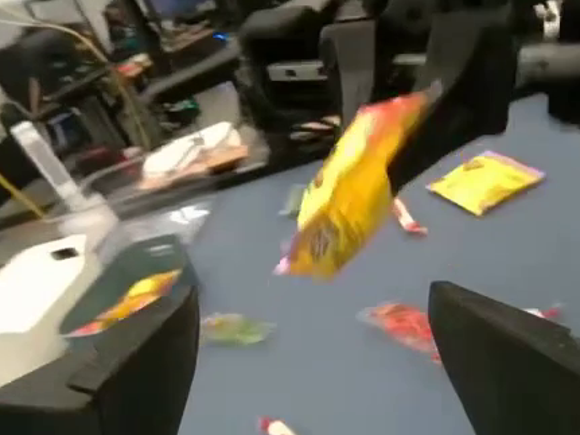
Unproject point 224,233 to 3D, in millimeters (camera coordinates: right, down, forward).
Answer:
(-91, 23, 598)

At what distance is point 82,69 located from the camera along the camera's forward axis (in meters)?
4.192

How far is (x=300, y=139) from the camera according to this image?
0.702 meters

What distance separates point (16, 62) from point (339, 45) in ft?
15.494

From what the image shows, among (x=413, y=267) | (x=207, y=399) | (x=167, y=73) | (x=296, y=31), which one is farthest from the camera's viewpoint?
(x=167, y=73)

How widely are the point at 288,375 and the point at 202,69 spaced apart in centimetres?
91.7

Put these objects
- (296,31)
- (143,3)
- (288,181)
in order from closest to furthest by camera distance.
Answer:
1. (296,31)
2. (288,181)
3. (143,3)

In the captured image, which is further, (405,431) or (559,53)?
(405,431)

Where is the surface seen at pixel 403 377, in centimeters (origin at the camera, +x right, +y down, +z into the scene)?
(7.9, 11.2, 30.3)

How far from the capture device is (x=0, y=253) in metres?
3.923

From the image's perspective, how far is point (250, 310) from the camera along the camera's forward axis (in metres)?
0.432

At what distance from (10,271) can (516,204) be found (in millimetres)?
631

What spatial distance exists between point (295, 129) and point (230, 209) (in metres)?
0.165

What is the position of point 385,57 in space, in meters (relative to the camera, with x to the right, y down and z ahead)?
(0.044, -0.075, 0.207)

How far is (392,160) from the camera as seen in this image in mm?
163

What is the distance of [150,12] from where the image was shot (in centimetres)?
100.1

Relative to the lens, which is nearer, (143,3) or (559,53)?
(559,53)

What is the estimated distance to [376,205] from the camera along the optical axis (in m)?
0.158

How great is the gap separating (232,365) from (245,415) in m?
0.058

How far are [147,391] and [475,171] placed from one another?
467 mm

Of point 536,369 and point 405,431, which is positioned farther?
point 405,431

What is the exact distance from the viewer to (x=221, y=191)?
2.392 ft

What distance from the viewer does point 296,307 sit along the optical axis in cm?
40.9
